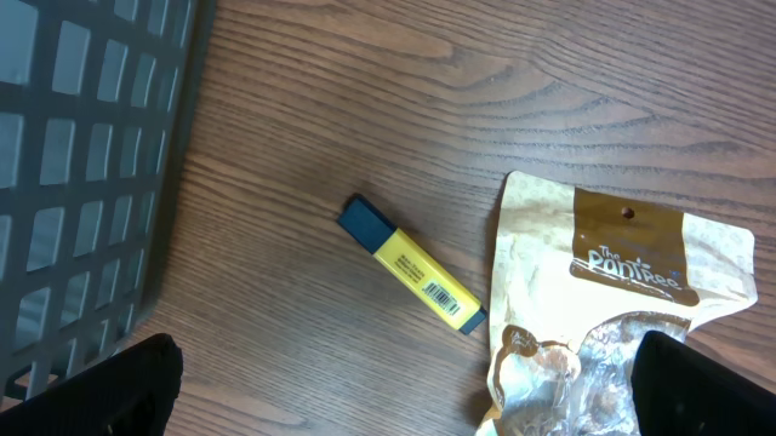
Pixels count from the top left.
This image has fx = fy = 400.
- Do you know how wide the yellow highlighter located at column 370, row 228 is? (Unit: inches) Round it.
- Probably around 1 in.
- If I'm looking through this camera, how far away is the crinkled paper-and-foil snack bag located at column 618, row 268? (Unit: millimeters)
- Approximately 224 mm.
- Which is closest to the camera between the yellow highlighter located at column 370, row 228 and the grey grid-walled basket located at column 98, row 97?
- The grey grid-walled basket is nearer.
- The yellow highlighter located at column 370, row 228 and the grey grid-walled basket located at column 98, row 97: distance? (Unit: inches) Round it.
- The distance is about 6 in.
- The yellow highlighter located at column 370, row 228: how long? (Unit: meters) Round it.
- 0.11 m end to end.
